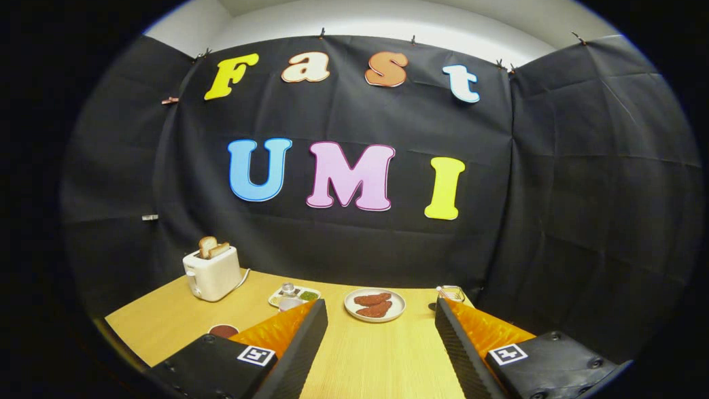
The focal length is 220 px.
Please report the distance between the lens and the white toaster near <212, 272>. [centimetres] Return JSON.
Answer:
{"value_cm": 55.6}
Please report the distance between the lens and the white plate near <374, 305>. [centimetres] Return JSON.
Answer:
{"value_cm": 62.1}
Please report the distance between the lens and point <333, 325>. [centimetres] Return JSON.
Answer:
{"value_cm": 51.8}
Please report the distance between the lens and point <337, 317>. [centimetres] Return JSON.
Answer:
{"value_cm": 55.7}
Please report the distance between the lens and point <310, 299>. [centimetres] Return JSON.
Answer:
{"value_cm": 64.7}
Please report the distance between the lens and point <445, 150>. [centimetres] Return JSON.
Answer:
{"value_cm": 87.5}
